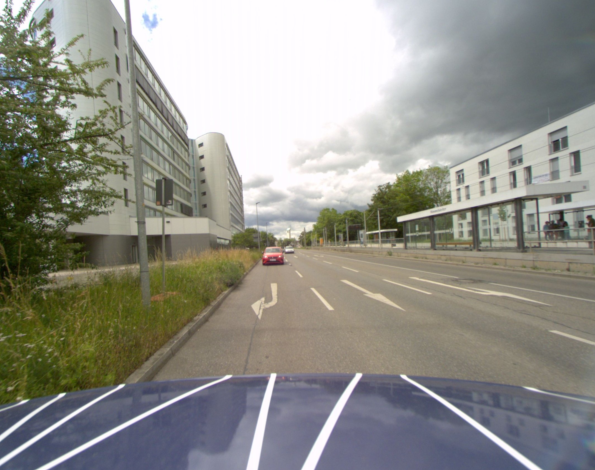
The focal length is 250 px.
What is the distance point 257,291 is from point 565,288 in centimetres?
921

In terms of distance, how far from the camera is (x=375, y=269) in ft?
45.6

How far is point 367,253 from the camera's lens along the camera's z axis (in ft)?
92.6

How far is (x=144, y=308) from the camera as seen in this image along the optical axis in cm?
412

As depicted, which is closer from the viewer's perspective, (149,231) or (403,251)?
(403,251)

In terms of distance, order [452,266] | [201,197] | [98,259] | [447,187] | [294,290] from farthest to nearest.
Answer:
1. [201,197]
2. [447,187]
3. [98,259]
4. [452,266]
5. [294,290]

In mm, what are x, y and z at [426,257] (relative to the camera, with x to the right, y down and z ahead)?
(8790, 1626, 18342)

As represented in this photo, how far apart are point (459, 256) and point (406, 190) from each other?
181 ft

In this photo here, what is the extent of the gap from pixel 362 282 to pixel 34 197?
31.4 feet

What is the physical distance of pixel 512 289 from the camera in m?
7.88

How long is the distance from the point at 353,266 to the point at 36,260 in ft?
46.8

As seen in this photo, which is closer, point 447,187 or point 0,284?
point 0,284

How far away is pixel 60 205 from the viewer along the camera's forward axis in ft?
15.6

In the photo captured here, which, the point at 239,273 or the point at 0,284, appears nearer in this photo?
the point at 0,284

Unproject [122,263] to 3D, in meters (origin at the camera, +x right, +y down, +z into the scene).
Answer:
(-18.73, 3.08, 25.10)

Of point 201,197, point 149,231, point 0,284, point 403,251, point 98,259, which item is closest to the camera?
point 0,284

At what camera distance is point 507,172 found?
125ft

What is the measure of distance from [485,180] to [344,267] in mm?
38705

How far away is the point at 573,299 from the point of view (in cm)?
665

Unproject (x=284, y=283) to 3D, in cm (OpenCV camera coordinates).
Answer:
(-56, 196, 1000)

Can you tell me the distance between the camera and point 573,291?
7.50m

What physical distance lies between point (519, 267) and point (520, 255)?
507 mm

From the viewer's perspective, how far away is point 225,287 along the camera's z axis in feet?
26.7
